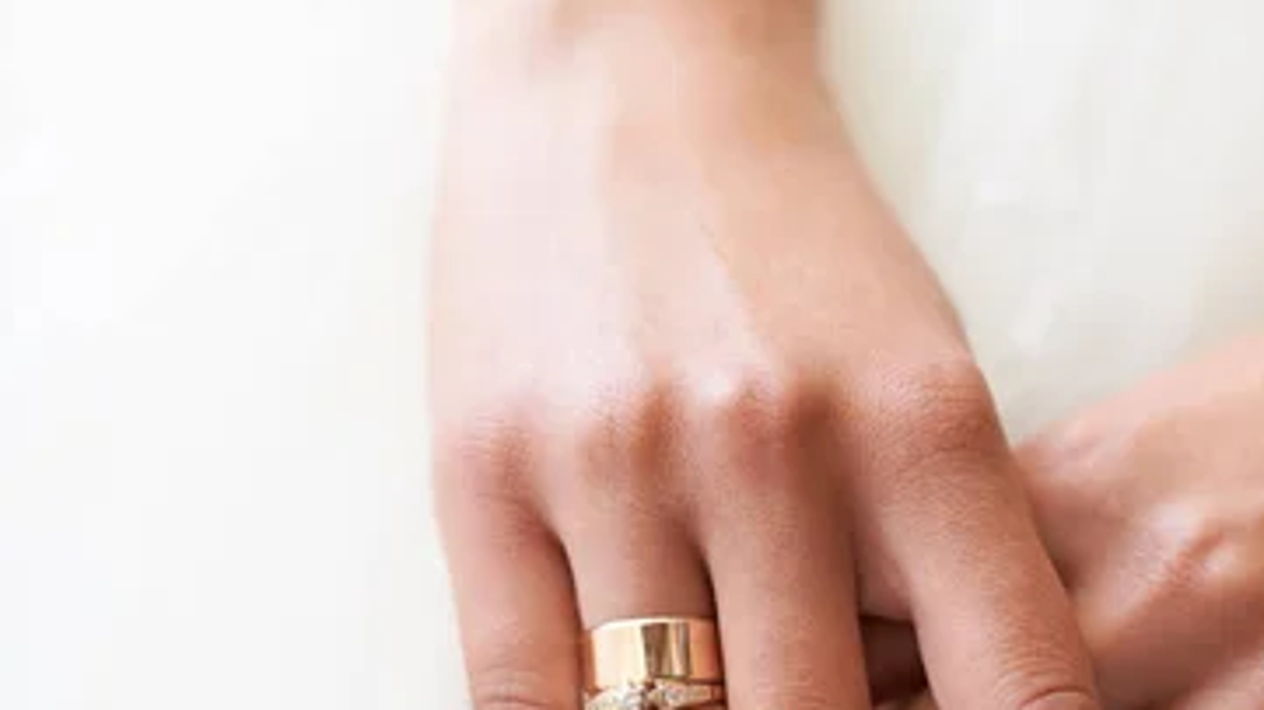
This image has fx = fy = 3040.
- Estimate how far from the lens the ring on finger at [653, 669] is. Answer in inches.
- 17.8 inches
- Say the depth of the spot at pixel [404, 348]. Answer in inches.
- 18.9 inches
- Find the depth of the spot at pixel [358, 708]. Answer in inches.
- 17.8 inches
